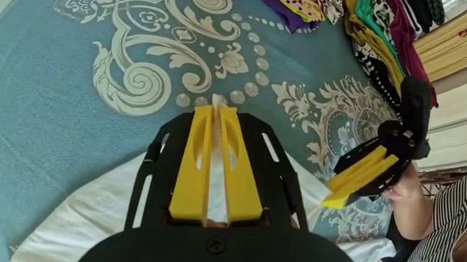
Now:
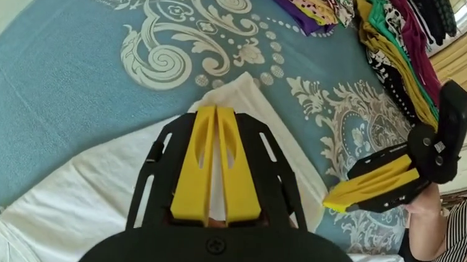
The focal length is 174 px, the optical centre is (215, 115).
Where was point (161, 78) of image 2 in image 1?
[139, 102]
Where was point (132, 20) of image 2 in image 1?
[101, 35]
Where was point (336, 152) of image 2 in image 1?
[322, 156]
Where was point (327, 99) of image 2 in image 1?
[314, 101]
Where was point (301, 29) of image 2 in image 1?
[286, 26]
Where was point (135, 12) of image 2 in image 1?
[103, 24]
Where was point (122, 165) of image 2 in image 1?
[117, 200]
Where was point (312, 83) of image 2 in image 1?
[298, 87]
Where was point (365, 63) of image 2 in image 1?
[351, 56]
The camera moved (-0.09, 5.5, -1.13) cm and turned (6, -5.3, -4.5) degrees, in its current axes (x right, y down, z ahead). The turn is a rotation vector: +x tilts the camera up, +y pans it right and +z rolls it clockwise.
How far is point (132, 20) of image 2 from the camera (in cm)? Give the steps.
In image 1: (101, 35)
Lens distortion: too large to triangulate
Estimated depth ≈ 26.5 cm
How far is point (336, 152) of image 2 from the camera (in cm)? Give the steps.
In image 1: (322, 156)
Lens distortion: too large to triangulate
Estimated depth ≈ 27.6 cm
